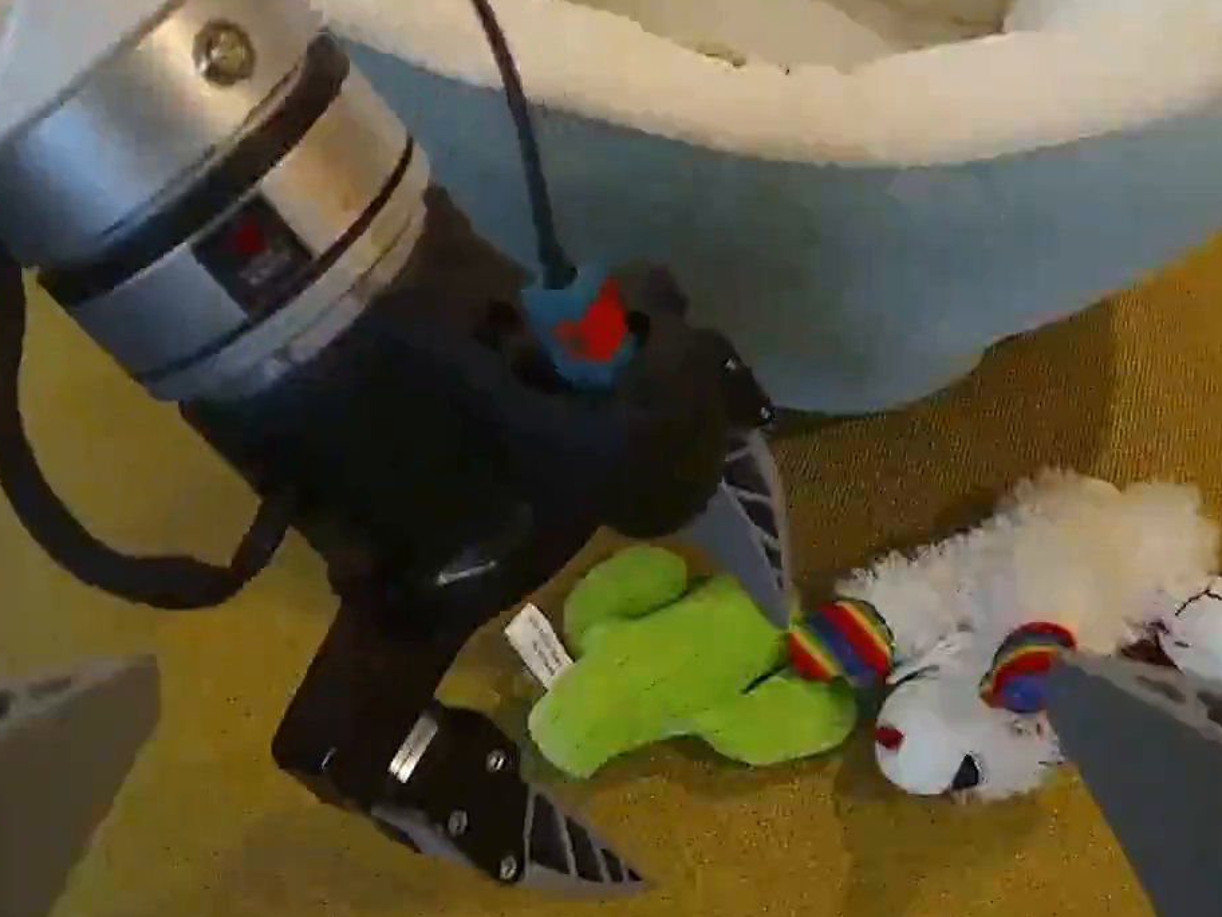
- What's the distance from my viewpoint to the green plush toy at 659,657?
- 41.7cm
